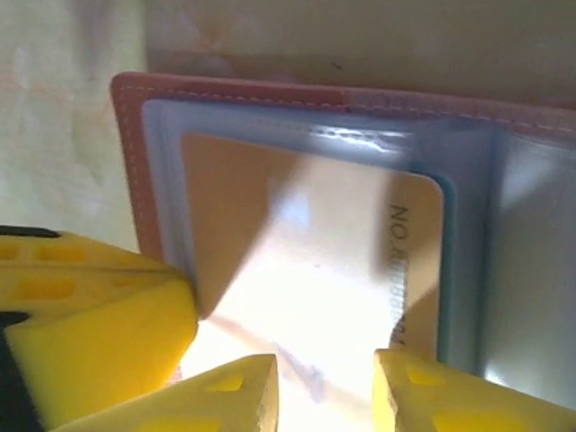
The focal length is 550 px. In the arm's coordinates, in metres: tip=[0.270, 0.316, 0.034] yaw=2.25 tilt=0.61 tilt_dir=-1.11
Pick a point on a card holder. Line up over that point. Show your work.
Card holder: at (143, 153)
Going straight down, the gripper lands at: (349, 354)
Error right in the image ≈ -0.057 m
Error up in the image ≈ 0.028 m
Image right, in the arm's axes = (cos(yaw), sin(yaw)) = (cos(2.25), sin(2.25)) = (-0.628, 0.778)
Image up, in the arm's axes = (-sin(yaw), cos(yaw)) = (-0.778, -0.628)
Move = error right × image right + error up × image up = -0.057 × (-0.628, 0.778) + 0.028 × (-0.778, -0.628) = (0.014, -0.062) m
Target = tip + move = (0.270, 0.316) + (0.014, -0.062) = (0.284, 0.254) m
Distance to move = √(0.014² + (-0.062)²) = 0.064 m
Lined up to begin with (within 0.02 m)? 0.064 ≥ 0.02, so no
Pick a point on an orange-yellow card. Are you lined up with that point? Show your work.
Orange-yellow card: at (312, 232)
Going straight down, the gripper lands at: (349, 354)
Error right in the image ≈ -0.006 m
Error up in the image ≈ 0.023 m
Image right, in the arm's axes = (cos(yaw), sin(yaw)) = (cos(2.25), sin(2.25)) = (-0.628, 0.778)
Image up, in the arm's axes = (-sin(yaw), cos(yaw)) = (-0.778, -0.628)
Move = error right × image right + error up × image up = -0.006 × (-0.628, 0.778) + 0.023 × (-0.778, -0.628) = (-0.014, -0.019) m
Target = tip + move = (0.270, 0.316) + (-0.014, -0.019) = (0.256, 0.297) m
Distance to move = √((-0.014)² + (-0.019)²) = 0.024 m
Lined up (within 0.02 m)? 0.024 ≥ 0.02, so no
